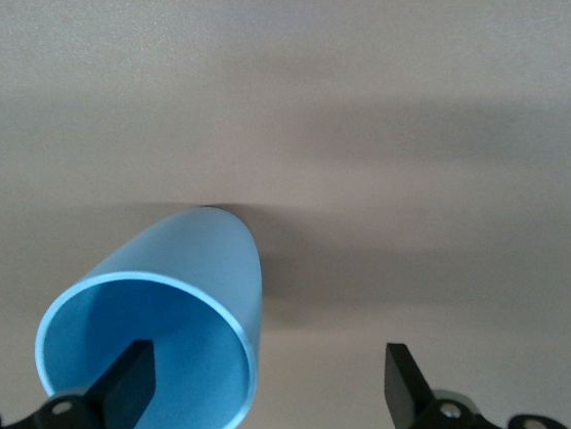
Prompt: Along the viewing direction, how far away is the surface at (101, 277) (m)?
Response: 0.132 metres

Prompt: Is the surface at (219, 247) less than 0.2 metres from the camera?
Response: yes

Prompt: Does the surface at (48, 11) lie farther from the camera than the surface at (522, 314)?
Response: no

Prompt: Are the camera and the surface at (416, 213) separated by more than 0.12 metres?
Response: yes

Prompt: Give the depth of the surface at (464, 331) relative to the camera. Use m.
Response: 0.253 metres

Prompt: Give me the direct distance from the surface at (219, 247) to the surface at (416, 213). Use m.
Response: 0.119 metres

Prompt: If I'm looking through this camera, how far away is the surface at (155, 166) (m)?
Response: 0.223 metres

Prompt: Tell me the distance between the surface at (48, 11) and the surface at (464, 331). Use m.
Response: 0.298 metres

